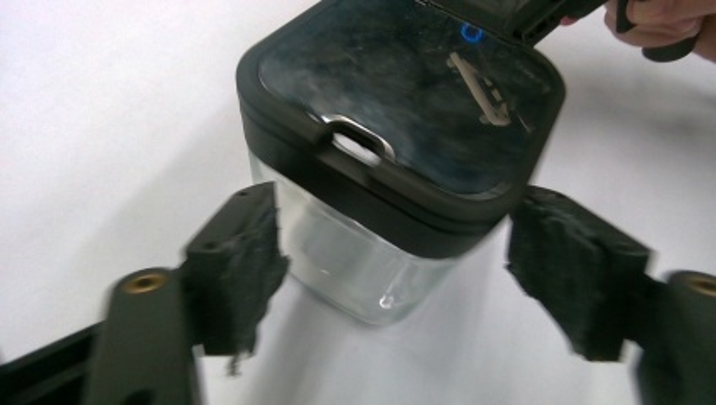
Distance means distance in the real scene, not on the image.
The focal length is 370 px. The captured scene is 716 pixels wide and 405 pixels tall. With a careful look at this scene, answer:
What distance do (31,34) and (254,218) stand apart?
22.0 cm

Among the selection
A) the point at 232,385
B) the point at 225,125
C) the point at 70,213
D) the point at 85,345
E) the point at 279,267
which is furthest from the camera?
the point at 225,125

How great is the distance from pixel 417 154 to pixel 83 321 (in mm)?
132

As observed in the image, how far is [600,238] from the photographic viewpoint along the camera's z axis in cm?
7.1

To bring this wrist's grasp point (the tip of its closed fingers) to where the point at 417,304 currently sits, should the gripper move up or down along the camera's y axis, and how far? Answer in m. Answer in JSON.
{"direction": "down", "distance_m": 0.040}

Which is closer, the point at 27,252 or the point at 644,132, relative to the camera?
the point at 27,252

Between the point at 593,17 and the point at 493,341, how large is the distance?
302 mm

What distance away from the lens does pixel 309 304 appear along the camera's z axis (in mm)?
145

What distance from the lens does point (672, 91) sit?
0.873 feet

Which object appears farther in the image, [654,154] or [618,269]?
[654,154]

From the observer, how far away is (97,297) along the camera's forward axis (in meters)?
0.135

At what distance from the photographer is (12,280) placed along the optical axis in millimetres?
134

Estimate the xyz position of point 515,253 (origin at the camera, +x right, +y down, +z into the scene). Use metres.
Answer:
(0.042, 0.013, 0.096)

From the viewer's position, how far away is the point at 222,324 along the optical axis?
0.236 ft

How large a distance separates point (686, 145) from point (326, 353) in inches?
10.28

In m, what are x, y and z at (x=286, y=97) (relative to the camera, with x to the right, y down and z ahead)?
(-0.018, -0.026, 0.090)

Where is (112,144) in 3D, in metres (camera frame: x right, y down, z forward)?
(-0.116, -0.028, 0.171)

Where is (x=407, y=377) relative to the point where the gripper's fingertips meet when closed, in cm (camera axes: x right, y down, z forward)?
(0.9, 6.3, 2.5)

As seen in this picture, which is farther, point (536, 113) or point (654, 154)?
point (654, 154)

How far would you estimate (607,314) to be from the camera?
0.072m

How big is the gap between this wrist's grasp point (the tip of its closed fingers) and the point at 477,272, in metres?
0.074

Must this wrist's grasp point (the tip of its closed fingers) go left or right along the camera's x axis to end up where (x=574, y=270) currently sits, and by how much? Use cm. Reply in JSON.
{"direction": "right", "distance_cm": 3.5}

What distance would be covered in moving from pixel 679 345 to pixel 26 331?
18.0 centimetres

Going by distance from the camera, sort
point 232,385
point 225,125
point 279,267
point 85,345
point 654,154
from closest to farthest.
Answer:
1. point 85,345
2. point 279,267
3. point 232,385
4. point 225,125
5. point 654,154

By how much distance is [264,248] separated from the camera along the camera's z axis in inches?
3.35

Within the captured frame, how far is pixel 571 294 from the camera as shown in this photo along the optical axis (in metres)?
0.078
